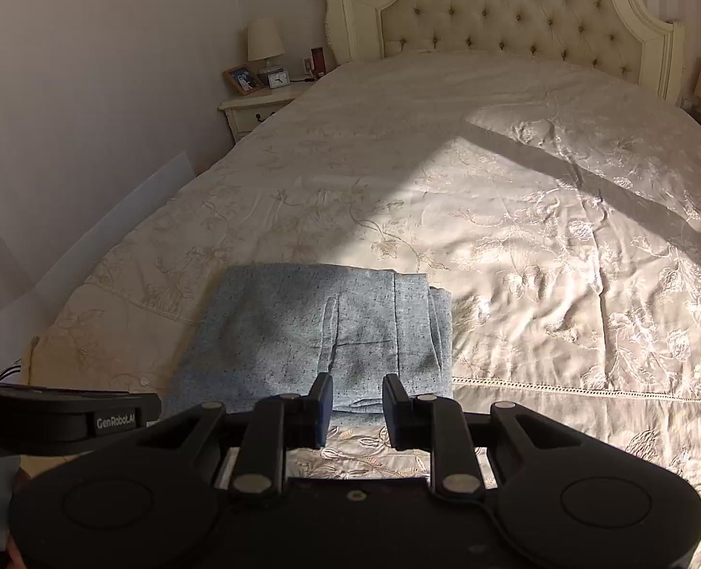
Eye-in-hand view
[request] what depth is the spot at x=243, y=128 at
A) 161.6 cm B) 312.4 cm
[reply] A
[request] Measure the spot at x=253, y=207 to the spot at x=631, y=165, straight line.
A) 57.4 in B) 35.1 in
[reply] B
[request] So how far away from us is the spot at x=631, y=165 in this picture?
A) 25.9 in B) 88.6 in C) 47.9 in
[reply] A
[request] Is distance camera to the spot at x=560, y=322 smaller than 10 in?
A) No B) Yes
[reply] A
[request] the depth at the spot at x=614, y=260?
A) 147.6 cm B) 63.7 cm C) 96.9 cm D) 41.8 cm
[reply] D
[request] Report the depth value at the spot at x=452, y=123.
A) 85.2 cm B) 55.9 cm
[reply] A
